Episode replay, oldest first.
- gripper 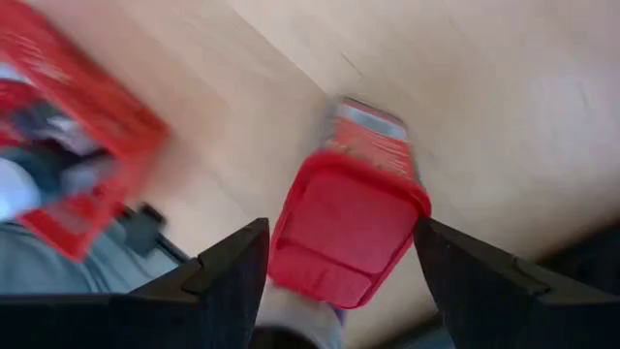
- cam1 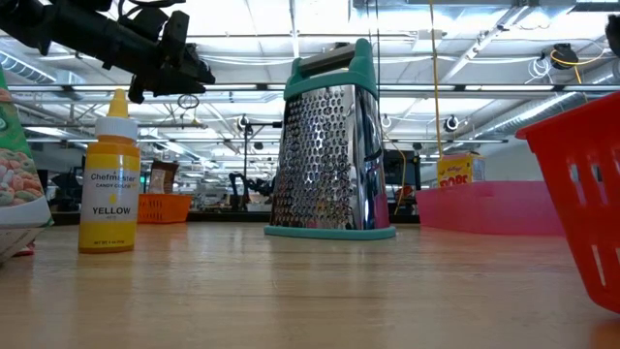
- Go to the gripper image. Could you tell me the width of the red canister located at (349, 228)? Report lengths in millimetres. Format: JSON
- {"estimate_mm": 45}
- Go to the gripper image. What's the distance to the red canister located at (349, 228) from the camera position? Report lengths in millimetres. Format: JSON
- {"estimate_mm": 107}
